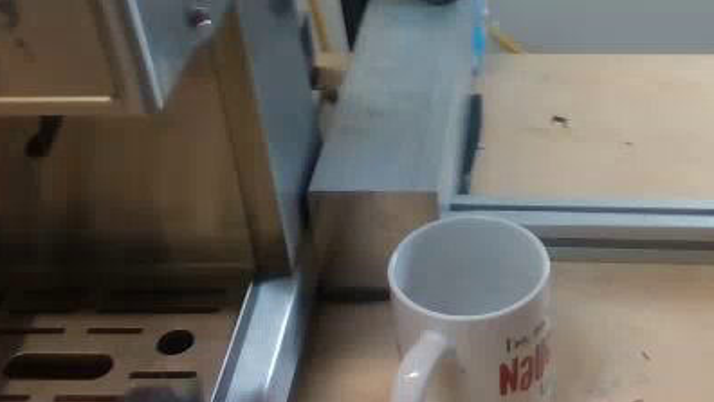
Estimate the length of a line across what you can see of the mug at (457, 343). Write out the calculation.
True span ~ 7.7 cm
Opposite edges: (400, 344), (551, 343)
Apparent span = sqrt((551 - 400)**2 + (344 - 343)**2) = 151 px
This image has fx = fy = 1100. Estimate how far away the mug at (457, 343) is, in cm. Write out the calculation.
Depth = focal length * true span / apparent span = 1100 * 7.7 / 151 = 56.1 cm
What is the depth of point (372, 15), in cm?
81.8
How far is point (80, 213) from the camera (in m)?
0.605
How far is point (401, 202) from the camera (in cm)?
63.3
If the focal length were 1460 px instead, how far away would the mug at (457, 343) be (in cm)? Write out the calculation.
Depth = focal length * true span / apparent span = 1460 * 7.7 / 151 = 74.5 cm
